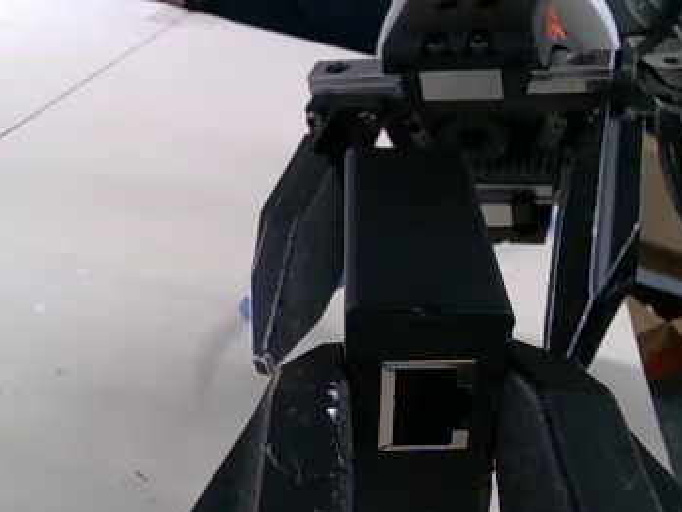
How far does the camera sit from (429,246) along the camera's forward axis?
103 mm

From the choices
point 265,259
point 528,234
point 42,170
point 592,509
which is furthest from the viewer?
point 42,170

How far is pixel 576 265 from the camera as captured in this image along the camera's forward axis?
131mm

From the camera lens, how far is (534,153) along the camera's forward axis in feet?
0.596

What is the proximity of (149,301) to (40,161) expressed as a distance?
0.138 meters

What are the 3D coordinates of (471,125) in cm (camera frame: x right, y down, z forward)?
(3.0, -3.0, 17.9)

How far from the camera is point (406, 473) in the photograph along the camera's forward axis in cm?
9.6

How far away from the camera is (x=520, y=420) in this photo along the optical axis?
83 mm

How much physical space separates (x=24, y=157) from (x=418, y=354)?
389mm

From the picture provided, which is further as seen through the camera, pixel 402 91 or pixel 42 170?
pixel 42 170

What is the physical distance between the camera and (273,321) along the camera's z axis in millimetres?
140

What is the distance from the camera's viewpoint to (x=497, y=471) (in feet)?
0.309

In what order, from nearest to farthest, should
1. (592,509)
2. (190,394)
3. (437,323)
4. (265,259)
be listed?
1. (592,509)
2. (437,323)
3. (265,259)
4. (190,394)

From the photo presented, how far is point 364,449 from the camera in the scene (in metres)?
0.095

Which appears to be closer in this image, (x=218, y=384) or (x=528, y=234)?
(x=528, y=234)

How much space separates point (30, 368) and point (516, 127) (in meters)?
0.207

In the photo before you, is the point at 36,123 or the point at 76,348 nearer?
the point at 76,348

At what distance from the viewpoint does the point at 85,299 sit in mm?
336

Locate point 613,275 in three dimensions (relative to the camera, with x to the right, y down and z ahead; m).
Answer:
(0.045, 0.003, 0.127)

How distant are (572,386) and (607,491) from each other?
0.055 ft

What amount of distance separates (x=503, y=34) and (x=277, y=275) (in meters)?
0.077

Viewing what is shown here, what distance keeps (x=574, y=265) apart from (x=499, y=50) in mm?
61

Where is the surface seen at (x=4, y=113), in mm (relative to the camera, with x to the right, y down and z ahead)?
(-201, -85, 470)
